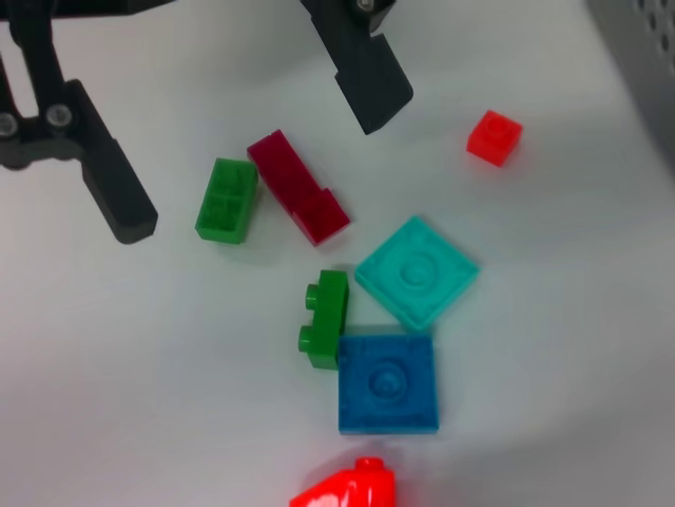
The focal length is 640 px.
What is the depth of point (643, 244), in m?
0.24
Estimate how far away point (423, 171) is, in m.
0.26
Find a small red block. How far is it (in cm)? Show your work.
Position in the image: (493, 139)
Edges: (484, 159), (504, 117)
Size in the image = √((504 − 484)² + (159 − 117)²) = 47 px
Real size ≈ 1.8 cm
Depth = focal length × real size ÷ size in the image = 640 × 1.8 ÷ 47 = 24.5 cm
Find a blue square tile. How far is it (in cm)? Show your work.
Position in the image: (387, 374)
Edges: (388, 336), (388, 433)
Size in the image = 433 − 336 = 97 px
Real size ≈ 3.2 cm
Depth = focal length × real size ÷ size in the image = 640 × 3.2 ÷ 97 = 21.1 cm
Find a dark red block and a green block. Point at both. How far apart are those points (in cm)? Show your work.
Dark red block: pixel (312, 206), depth ≈ 24.5 cm
Green block: pixel (224, 219), depth ≈ 24.1 cm
Gap across the image ≈ 3.4 cm
Depth gap = 24.5 − 24.1 = 0.4 cm
Total distance = √(gap across the image² + depth gap²) = √(3.4² + 0.4²) = 3.4 cm
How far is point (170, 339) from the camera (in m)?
0.23
